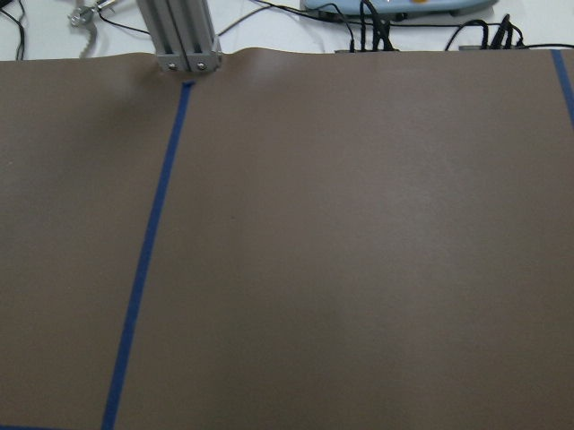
Operator: Okay, pixel [140, 83] versus pixel [459, 169]: which one's closer to the camera?
Robot: Pixel [459, 169]
Operator: Which one is less deep in the scene, pixel [317, 414] or pixel [208, 111]?
Robot: Pixel [317, 414]
Operator: Say the depth of pixel [523, 60]. Round it.
Robot: 44 cm
